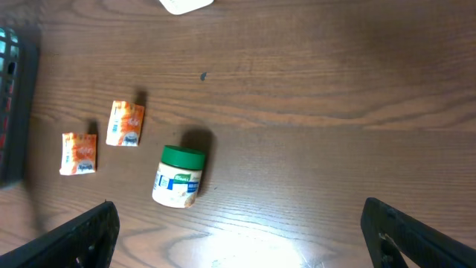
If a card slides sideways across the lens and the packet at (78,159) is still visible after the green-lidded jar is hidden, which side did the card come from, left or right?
Right
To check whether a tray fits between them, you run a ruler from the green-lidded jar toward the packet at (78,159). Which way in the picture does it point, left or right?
Left
